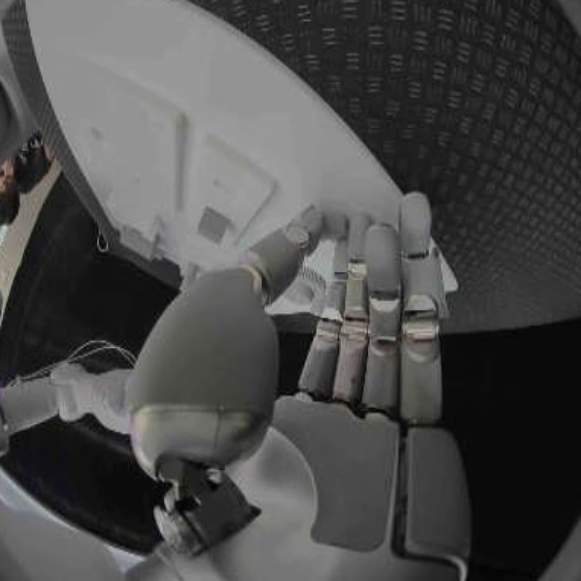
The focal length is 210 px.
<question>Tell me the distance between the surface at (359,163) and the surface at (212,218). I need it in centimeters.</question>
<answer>11.2 centimeters</answer>
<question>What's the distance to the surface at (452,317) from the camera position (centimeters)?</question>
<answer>19.5 centimeters</answer>
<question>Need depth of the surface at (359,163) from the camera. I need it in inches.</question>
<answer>3.7 inches</answer>
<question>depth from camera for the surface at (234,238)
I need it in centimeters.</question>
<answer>18.2 centimeters</answer>
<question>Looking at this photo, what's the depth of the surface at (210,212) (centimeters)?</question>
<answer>14.9 centimeters</answer>
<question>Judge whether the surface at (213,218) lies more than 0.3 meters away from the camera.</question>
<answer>No</answer>
